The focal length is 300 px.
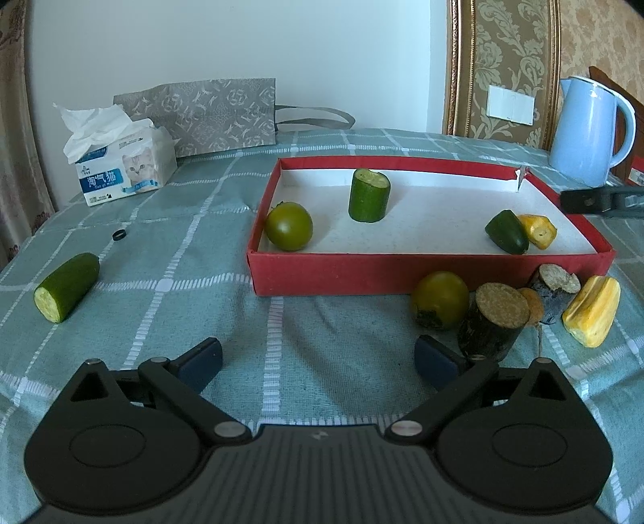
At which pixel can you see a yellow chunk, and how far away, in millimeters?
(537, 231), 217 millimeters

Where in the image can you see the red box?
[423, 274]

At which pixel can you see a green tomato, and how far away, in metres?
(289, 225), 0.215 metres

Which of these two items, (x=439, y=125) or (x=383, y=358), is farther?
(x=439, y=125)

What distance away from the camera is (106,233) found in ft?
0.88

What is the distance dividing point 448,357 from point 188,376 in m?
0.10

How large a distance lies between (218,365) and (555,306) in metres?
0.21

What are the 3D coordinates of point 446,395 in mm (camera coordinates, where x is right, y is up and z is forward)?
(35, -35, 73)

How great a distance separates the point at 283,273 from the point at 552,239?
0.24 m

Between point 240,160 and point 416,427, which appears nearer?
point 416,427

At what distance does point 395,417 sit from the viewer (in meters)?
0.12

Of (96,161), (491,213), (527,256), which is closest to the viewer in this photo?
(527,256)

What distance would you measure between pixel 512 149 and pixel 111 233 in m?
0.76

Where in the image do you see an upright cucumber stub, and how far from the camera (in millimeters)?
(369,195), 246 millimeters

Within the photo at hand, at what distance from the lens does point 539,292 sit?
15.9 cm

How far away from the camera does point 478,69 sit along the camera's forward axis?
22.40 inches

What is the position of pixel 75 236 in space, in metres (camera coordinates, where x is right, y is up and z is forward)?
(-0.288, 0.038, 0.267)

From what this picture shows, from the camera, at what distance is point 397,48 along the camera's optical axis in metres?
0.62

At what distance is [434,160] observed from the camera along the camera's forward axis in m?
0.33

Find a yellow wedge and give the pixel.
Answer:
(591,310)

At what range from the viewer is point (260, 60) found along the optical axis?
24.36 inches

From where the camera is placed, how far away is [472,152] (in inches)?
19.55
